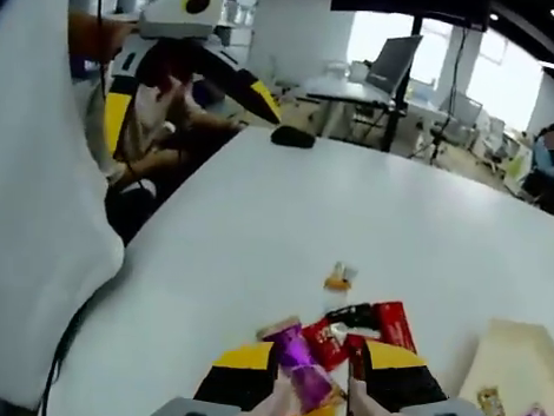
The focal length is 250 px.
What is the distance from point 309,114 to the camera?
3612 mm

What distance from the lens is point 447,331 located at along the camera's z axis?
0.639ft

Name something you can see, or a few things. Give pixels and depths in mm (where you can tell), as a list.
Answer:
- purple snack (303, 370): 159 mm
- tray (522, 367)
- small yellow candy (341, 279): 241 mm
- red bars (394, 323): 194 mm

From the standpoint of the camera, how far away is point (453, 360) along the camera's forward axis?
0.546 ft

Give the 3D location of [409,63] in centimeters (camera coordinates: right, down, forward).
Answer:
(34.7, -42.2, 54.4)

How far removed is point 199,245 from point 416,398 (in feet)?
0.874

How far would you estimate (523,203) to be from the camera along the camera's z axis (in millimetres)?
493

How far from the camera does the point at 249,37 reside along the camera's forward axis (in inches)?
116.37

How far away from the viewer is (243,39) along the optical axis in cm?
292.1

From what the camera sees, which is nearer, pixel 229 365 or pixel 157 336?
pixel 229 365

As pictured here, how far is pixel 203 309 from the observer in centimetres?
21.6

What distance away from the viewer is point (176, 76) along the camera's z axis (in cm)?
23.4

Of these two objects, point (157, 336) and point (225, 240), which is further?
point (225, 240)

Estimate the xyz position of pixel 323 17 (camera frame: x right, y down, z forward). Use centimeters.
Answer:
(60.8, -328.7, 330.0)

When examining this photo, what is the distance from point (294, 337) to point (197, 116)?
879mm

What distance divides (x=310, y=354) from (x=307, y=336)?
1.7 cm

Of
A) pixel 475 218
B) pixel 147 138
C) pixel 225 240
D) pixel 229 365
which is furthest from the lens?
pixel 147 138

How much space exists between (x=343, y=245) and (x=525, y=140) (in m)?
4.260
